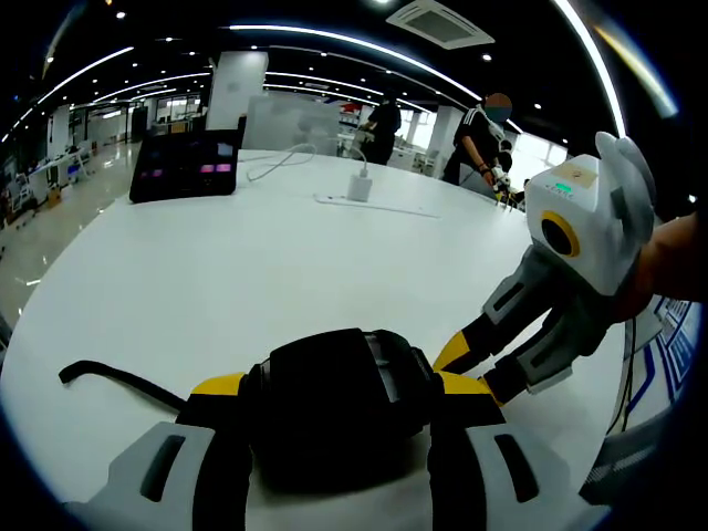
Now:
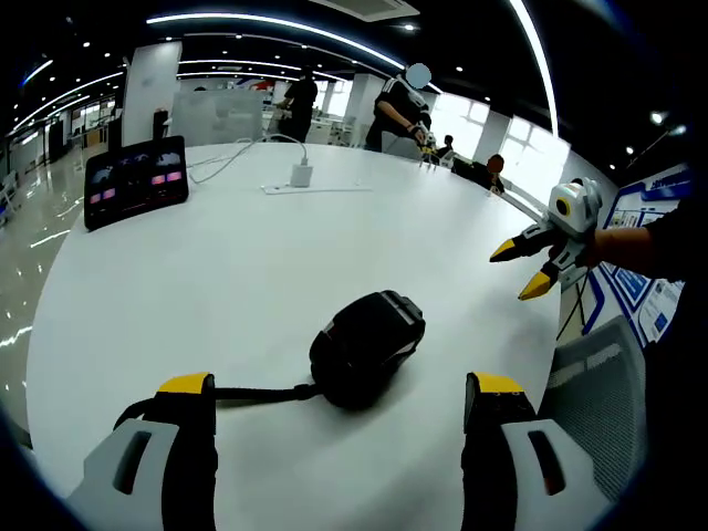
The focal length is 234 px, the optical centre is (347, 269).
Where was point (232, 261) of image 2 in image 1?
[246, 259]
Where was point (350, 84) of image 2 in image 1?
[434, 116]
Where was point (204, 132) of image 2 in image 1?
[281, 140]
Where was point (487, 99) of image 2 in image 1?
[564, 141]
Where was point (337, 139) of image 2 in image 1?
[420, 172]
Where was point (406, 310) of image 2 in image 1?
[397, 374]
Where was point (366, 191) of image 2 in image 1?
[430, 218]
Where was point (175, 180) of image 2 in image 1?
[223, 172]
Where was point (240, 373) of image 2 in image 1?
[191, 376]
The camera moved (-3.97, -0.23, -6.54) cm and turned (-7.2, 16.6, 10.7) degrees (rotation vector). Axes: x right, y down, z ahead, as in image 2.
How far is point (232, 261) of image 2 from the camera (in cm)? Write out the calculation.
Same point in image 1: (246, 259)
Lens distortion: too large to triangulate
Depth ≈ 26.8 cm
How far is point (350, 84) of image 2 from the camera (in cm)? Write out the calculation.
Same point in image 1: (434, 116)
Lens distortion: too large to triangulate
Depth ≈ 479.9 cm
